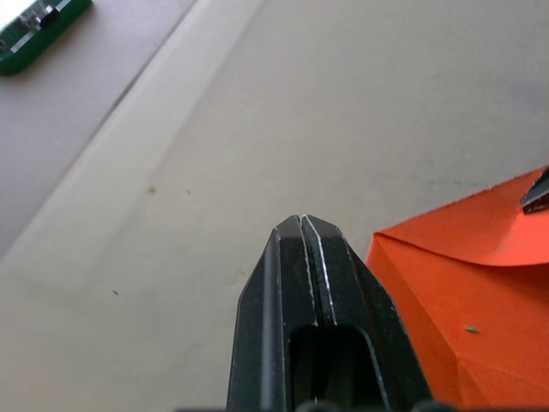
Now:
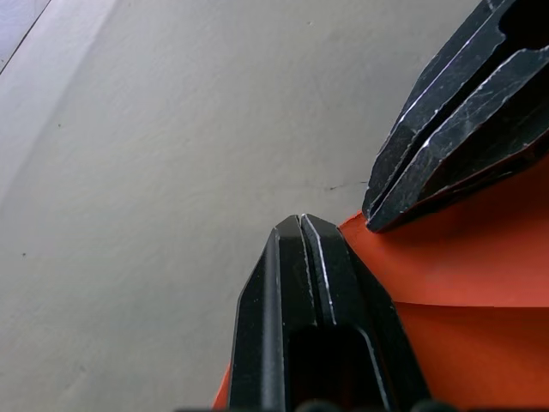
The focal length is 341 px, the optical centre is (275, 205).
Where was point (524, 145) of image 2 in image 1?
out of view
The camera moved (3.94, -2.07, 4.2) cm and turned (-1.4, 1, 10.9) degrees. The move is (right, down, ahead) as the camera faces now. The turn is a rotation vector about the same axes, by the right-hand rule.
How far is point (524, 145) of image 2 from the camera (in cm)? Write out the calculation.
Same point in image 1: out of view, so can't triangulate
Estimated depth ≈ 6.3 cm
